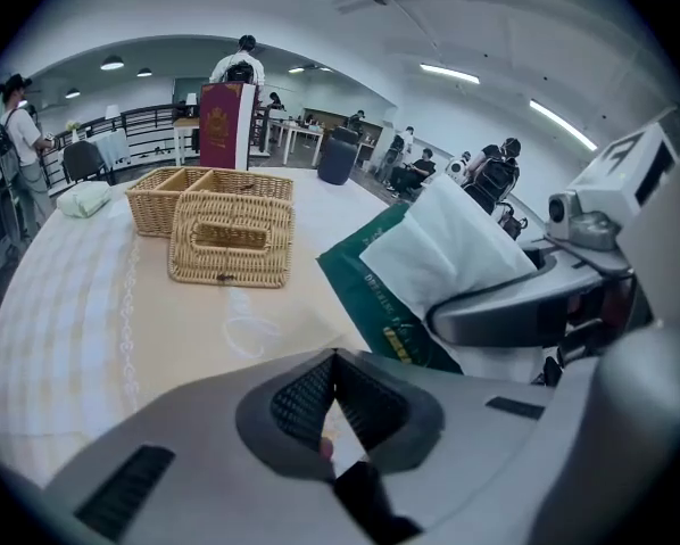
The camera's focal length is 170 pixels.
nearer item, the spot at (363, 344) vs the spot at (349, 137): The spot at (363, 344)
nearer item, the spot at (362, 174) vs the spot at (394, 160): The spot at (394, 160)
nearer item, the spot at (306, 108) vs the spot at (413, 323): The spot at (413, 323)
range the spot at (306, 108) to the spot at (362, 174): 2.64 m
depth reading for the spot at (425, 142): 3.43 m
